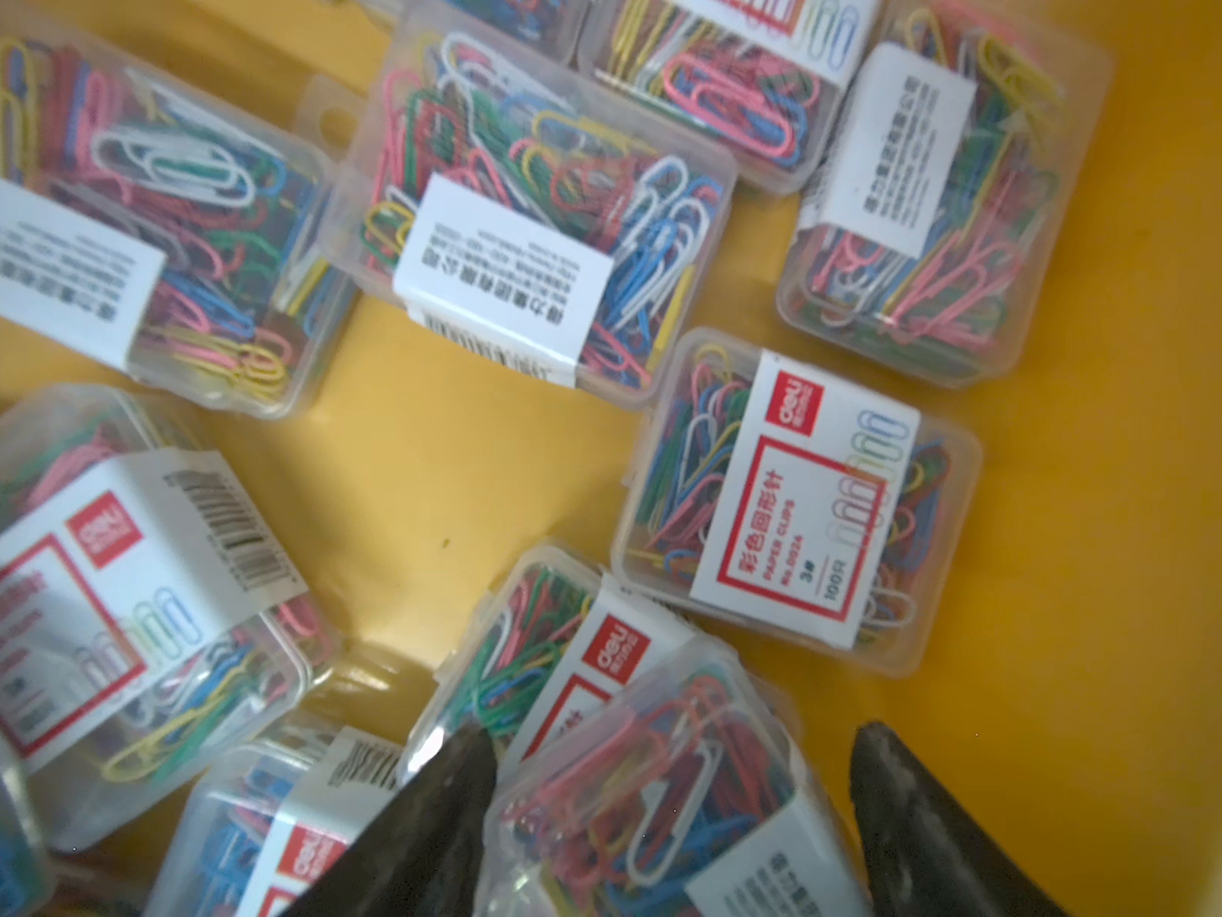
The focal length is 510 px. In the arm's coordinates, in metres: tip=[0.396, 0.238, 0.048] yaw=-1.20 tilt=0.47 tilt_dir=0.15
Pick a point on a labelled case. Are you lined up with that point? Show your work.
Labelled case: at (89, 128)
Where the gripper would land: (675, 750)
Gap right in the image ≈ -0.106 m
Gap up in the image ≈ 0.105 m
Image right, in the arm's axes = (cos(yaw), sin(yaw)) = (cos(-1.20), sin(-1.20)) = (0.362, -0.932)
Image up, in the arm's axes = (-sin(yaw), cos(yaw)) = (0.932, 0.362)
Move = gap right * image right + gap up * image up = -0.106 * (0.362, -0.932) + 0.105 * (0.932, 0.362) = (0.059, 0.137) m
New position = tip + move = (0.396, 0.238) + (0.059, 0.137) = (0.455, 0.375) m
Distance to move = sqrt(0.059^2 + 0.137^2) = 0.149 m
Lined up (within 0.02 m)? 0.149 >= 0.02, so no
